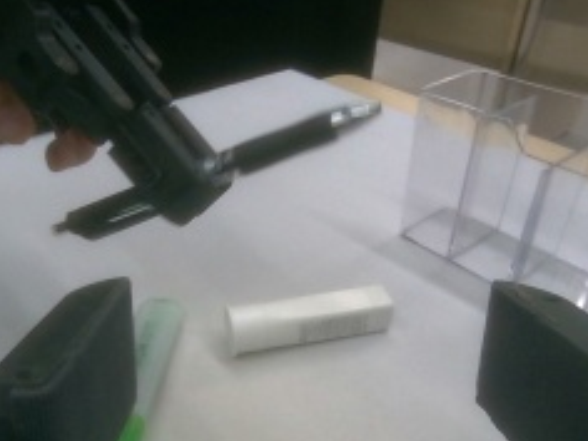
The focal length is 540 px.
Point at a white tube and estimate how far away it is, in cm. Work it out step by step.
Position in the image: (350, 312)
Endpoints: (229, 331), (391, 305)
Size in pixels = sqrt((391 - 229)**2 + (331 - 305)**2) = 164 px
Actual size ~ 8.8 cm
Distance = focal length * actual size / size in pixels = 540 * 8.8 / 164 = 29.0 cm
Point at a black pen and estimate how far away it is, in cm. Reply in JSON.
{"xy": [252, 155], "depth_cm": 20.8}
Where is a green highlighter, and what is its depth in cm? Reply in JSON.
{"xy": [160, 315], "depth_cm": 29.1}
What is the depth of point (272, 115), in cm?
54.8
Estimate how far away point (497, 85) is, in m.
0.334
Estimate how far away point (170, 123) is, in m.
0.205
